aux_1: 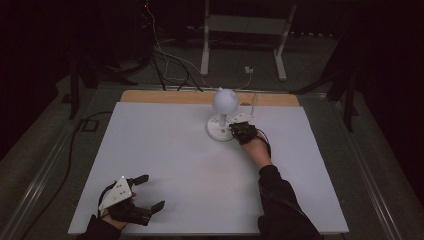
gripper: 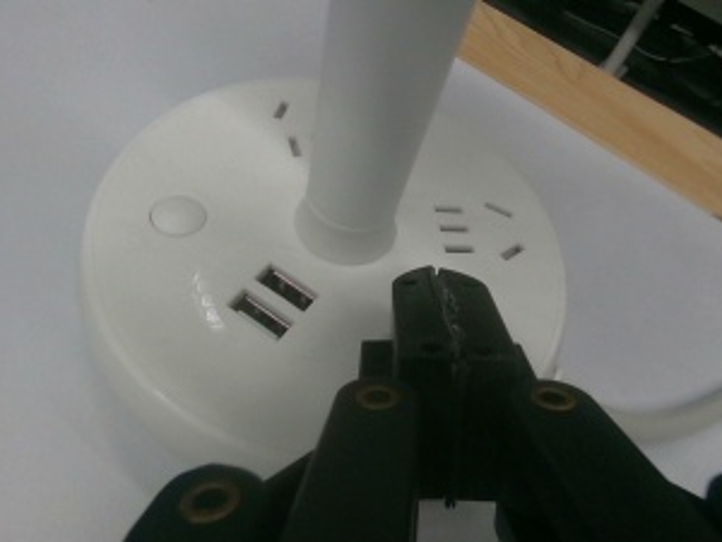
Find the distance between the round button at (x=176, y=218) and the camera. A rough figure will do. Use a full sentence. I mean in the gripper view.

The picture puts the round button at (x=176, y=218) at a depth of 5 inches.

